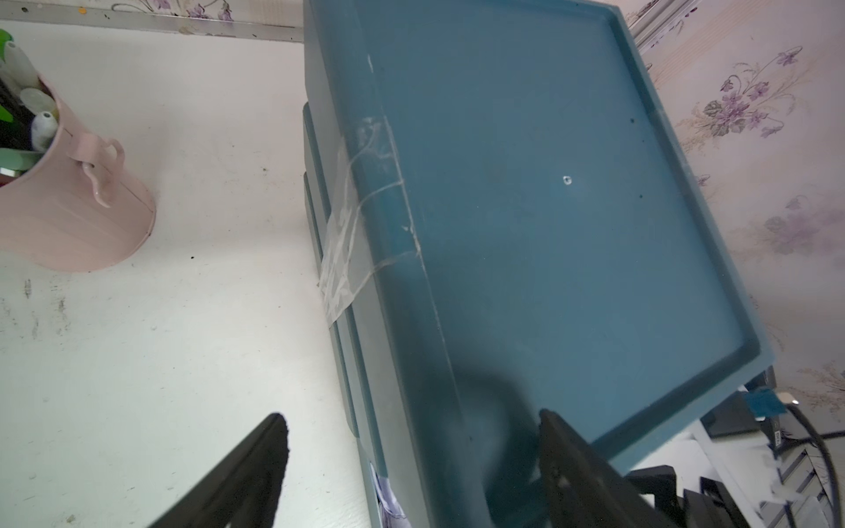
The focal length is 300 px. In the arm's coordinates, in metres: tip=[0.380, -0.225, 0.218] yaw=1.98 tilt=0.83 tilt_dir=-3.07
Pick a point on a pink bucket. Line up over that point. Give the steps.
Pink bucket: pixel (77, 211)
Going straight down, the gripper lands at: (417, 428)
Gap right in the picture ≈ -0.183 m
Gap up in the picture ≈ 0.106 m
Picture right, in the arm's axes = (cos(yaw), sin(yaw)) = (cos(1.98), sin(1.98)) = (-0.398, 0.917)
Picture up, in the arm's axes = (-sin(yaw), cos(yaw)) = (-0.917, -0.398)
Move = gap right × picture right + gap up × picture up = -0.183 × (-0.398, 0.917) + 0.106 × (-0.917, -0.398) = (-0.024, -0.210) m
Target = tip + move = (0.380, -0.225) + (-0.024, -0.210) = (0.356, -0.435) m
Length of the move = √((-0.024)² + (-0.210)²) = 0.211 m
Lined up to begin with (within 0.02 m)? 0.211 ≥ 0.02, so no
